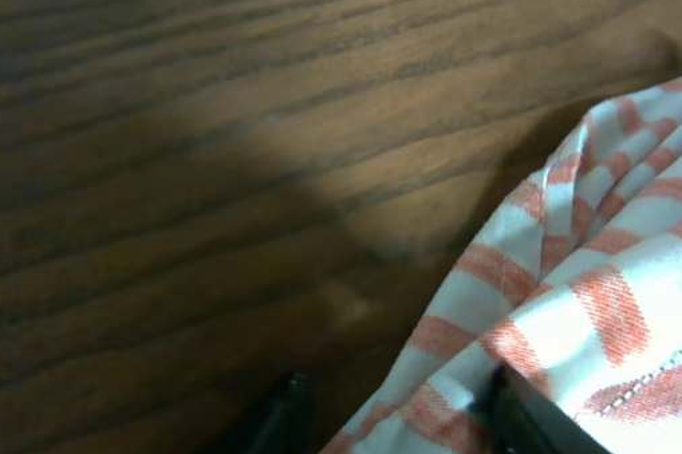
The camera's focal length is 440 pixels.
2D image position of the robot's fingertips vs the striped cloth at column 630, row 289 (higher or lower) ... Lower
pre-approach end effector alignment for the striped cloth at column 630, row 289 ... Right: 0.050 m and up: 0.024 m
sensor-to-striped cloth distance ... 0.088 m
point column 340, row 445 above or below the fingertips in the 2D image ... Below
